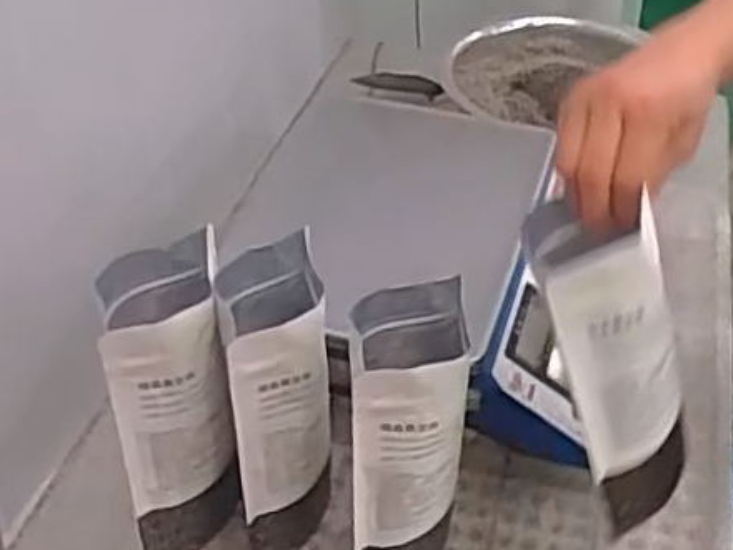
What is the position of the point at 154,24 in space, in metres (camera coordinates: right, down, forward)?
(-0.222, -0.263, 1.085)

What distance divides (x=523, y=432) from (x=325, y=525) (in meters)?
0.153

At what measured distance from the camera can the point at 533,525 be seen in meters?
0.720

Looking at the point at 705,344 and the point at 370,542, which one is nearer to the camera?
the point at 370,542

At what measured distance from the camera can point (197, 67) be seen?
1165 mm

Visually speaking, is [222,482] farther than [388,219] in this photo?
No

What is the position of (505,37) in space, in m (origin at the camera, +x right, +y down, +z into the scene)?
(0.145, -0.248, 1.050)

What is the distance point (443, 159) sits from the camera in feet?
3.047

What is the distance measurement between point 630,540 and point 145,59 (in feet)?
2.440

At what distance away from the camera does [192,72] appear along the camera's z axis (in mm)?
1172

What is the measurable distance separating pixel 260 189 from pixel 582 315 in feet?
1.728

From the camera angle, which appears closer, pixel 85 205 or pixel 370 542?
pixel 370 542

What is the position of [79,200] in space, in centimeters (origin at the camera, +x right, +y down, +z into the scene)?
(-36.9, -9.7, 135.5)

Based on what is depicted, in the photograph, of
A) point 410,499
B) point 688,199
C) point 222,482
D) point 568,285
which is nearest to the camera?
point 568,285

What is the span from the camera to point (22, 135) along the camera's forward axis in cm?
127.6

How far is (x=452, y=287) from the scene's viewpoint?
60.2 cm

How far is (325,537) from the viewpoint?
2.360ft

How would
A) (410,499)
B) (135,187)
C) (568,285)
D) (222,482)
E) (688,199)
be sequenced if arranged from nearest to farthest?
(568,285)
(410,499)
(222,482)
(688,199)
(135,187)

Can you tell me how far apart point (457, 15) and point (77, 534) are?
35.64 inches

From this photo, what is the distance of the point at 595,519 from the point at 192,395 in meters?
0.306

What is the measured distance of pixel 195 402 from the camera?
0.619 meters

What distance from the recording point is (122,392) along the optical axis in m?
0.594

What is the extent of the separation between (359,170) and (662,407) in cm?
45.7
